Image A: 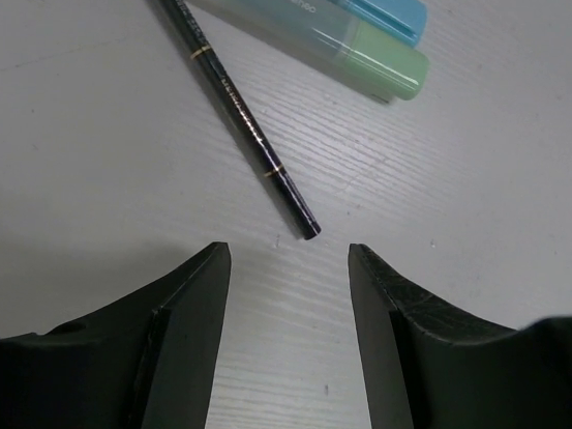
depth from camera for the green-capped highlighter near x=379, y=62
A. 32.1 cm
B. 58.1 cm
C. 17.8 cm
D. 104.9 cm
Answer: C
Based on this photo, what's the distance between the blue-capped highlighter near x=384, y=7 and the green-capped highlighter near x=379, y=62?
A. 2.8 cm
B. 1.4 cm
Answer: A
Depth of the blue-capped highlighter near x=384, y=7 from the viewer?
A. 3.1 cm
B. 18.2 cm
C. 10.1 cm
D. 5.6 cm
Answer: B
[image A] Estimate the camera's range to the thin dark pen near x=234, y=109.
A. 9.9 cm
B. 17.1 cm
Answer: B
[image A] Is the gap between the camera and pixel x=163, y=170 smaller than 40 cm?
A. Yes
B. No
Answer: A
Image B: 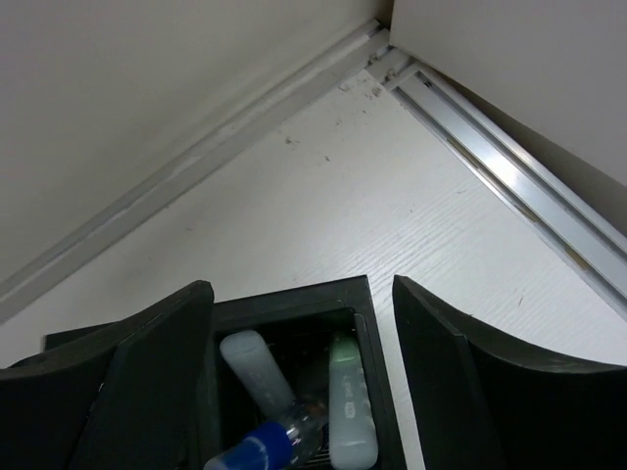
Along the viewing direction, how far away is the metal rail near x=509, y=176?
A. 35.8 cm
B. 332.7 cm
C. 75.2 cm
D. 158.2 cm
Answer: A
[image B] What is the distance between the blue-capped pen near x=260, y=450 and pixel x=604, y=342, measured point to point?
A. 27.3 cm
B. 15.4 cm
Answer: A
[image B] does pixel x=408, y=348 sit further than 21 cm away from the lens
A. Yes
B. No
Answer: B
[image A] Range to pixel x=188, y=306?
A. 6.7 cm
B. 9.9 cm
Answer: B
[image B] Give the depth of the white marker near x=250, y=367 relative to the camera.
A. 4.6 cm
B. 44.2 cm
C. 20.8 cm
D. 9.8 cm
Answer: C
